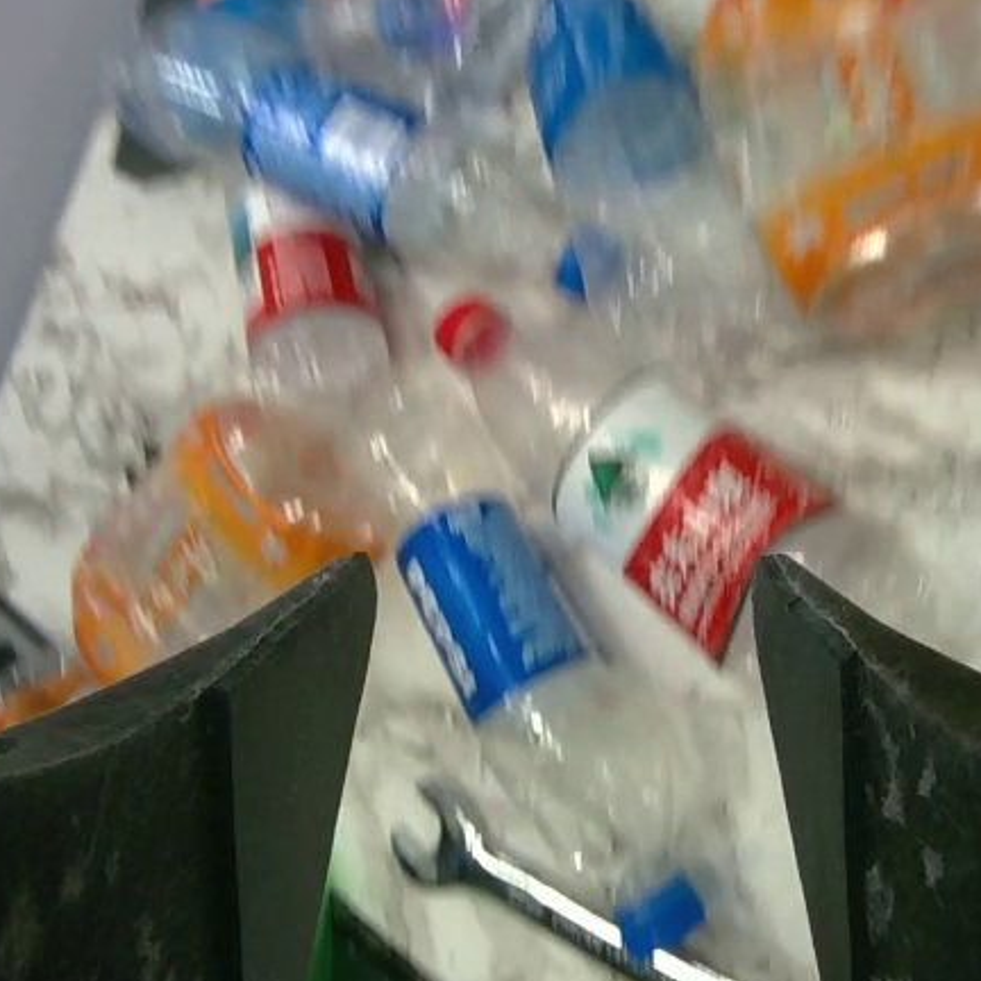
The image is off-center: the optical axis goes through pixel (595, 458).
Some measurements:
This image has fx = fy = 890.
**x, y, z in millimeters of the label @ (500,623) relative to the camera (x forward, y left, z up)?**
(321, 34, -59)

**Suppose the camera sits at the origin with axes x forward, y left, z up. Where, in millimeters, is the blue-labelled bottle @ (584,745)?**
(357, 4, -115)

